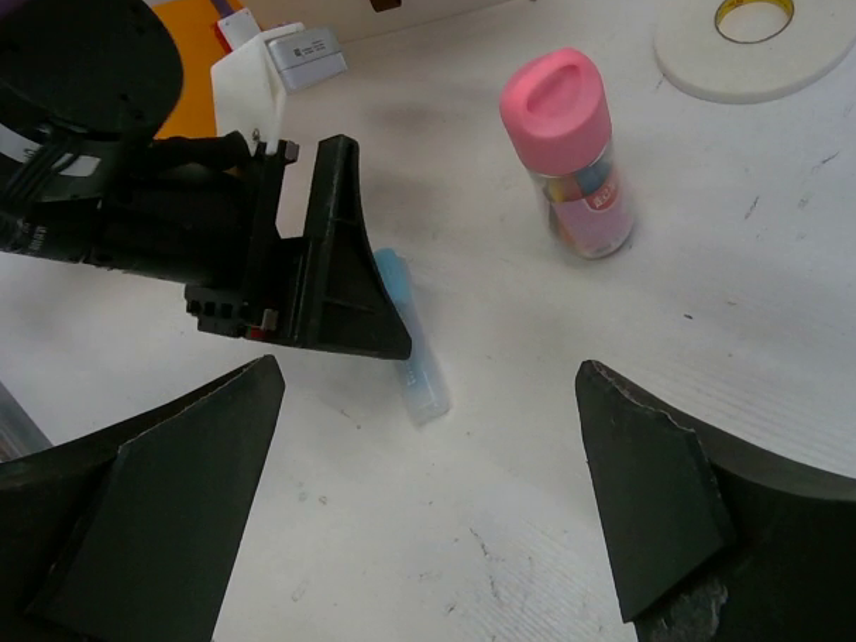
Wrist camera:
Answer right or left: where is the white tape roll near column 762, row 21 relative to the pink-capped bottle near column 571, row 155 in the photo?

right

Can you tell me whether moving the gripper 200mm forward would leave its fingertips short of the pink-capped bottle near column 571, row 155? Reply YES or NO.

NO

The white tape roll near column 762, row 21 stays where it is. Does the pink-capped bottle near column 571, row 155 need to move up or down in the image to get there?

up

Does forward motion of 400mm put the gripper's fingertips on the near side of the point level with the white tape roll near column 762, row 21? Reply YES or NO.

NO

